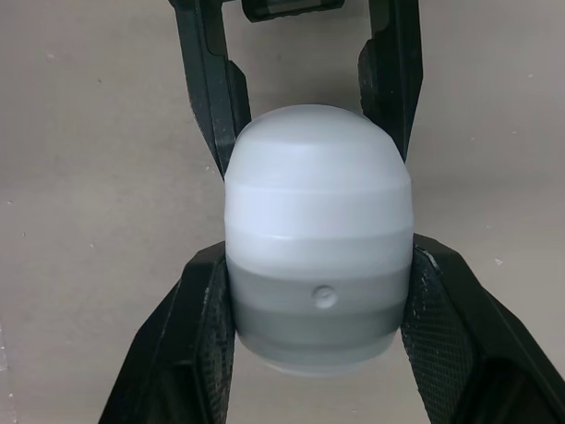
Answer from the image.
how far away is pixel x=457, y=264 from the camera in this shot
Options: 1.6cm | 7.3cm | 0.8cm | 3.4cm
7.3cm
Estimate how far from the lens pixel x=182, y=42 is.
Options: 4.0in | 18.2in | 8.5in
4.0in
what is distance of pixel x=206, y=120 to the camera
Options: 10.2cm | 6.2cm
10.2cm
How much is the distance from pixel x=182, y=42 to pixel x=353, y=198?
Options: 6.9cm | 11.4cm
6.9cm
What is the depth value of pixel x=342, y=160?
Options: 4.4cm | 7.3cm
7.3cm
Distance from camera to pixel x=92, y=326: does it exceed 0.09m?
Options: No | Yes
Yes
